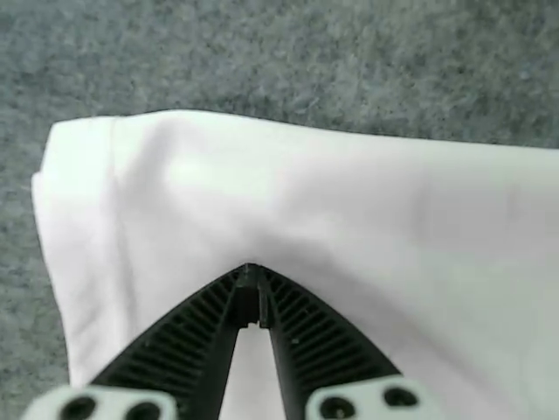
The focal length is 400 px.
Along the camera's viewing axis, the surface at (93, 322) is 121 mm out.
The surface at (129, 113) sits deeper in the scene than the surface at (118, 398), by 39 mm.
Measured from the camera, the surface at (383, 108) is 109 mm away.
The depth at the surface at (171, 295) is 119 mm.
